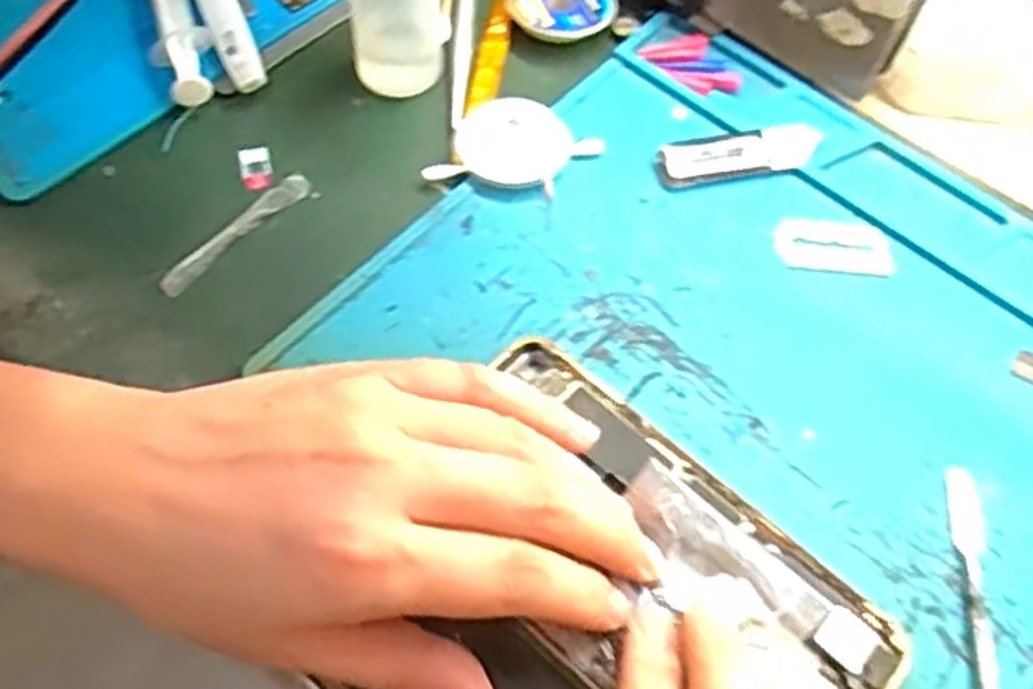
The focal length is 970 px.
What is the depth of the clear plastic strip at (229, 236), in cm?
35.8
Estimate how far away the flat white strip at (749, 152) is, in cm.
38.3
